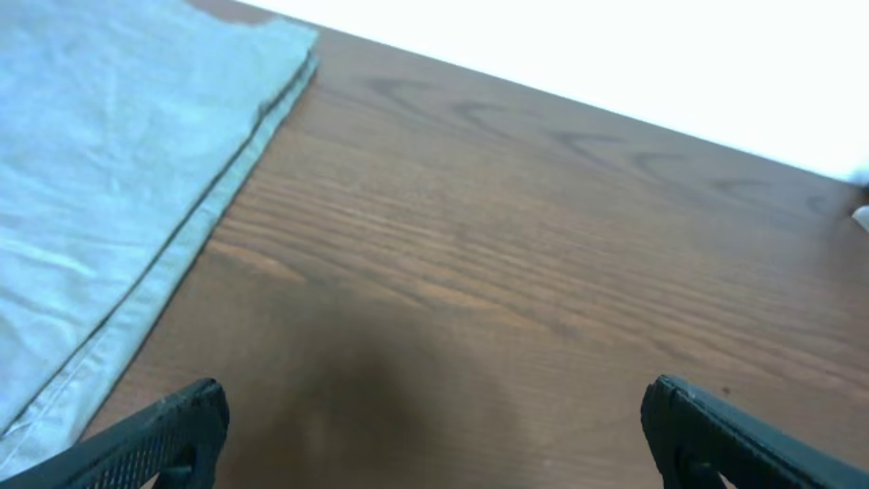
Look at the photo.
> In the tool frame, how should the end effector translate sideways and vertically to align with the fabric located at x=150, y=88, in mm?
212 mm left, 34 mm up
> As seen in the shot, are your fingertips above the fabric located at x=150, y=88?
no
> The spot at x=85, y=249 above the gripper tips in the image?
yes
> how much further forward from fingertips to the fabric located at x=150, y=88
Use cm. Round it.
27 cm
